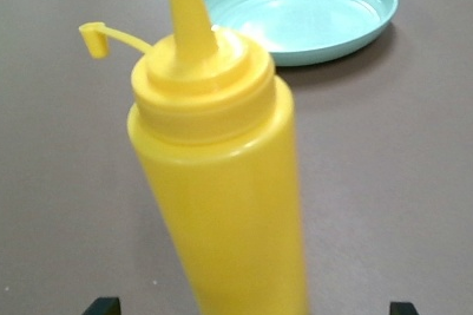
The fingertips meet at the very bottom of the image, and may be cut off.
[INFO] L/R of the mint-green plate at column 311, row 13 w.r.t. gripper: right
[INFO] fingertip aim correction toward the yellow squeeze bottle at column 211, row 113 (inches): 0.3 to the left, then 2.9 up
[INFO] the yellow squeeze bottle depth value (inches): 4.1
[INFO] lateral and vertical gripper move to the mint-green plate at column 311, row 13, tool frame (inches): 1.5 to the right, then 6.2 up
